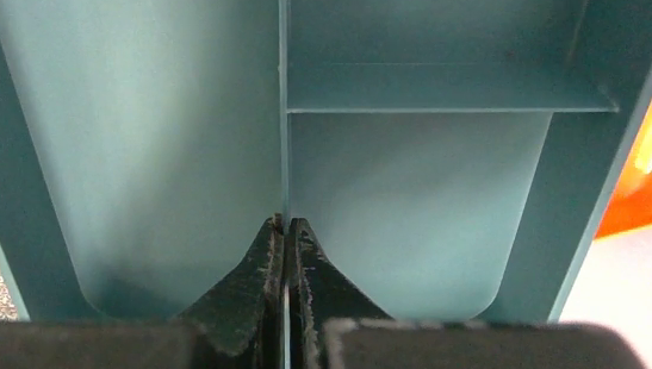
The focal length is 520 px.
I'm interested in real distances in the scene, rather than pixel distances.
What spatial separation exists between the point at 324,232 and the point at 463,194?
47 millimetres

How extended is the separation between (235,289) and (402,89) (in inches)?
2.76

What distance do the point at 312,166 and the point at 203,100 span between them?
0.039 metres

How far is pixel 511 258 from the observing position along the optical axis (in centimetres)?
18.4

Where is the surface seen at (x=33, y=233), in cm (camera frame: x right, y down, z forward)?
(-9.1, 1.5, 15.4)

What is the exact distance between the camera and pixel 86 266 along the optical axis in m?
0.180

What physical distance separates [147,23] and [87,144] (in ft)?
0.146

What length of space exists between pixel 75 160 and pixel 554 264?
0.495 ft

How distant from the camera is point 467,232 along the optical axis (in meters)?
0.179

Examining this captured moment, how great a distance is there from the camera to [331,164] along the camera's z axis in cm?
16.1

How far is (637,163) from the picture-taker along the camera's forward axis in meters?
0.310

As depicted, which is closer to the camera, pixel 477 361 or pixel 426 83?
pixel 477 361

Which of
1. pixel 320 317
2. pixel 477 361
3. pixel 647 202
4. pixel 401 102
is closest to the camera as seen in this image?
pixel 477 361

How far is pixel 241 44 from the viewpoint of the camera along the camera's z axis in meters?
0.139

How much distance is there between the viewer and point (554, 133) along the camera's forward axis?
15.7cm

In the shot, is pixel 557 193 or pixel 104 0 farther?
pixel 557 193

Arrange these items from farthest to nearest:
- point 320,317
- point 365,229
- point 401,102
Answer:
1. point 365,229
2. point 401,102
3. point 320,317

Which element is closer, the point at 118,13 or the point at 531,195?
the point at 118,13

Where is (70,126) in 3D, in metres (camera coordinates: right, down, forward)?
(-0.077, -0.017, 0.150)

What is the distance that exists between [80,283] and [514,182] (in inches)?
6.09

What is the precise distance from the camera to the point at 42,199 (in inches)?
6.20

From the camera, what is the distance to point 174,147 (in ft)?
0.511

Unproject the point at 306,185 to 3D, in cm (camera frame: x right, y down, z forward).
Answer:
(-0.6, 0.0, 16.5)
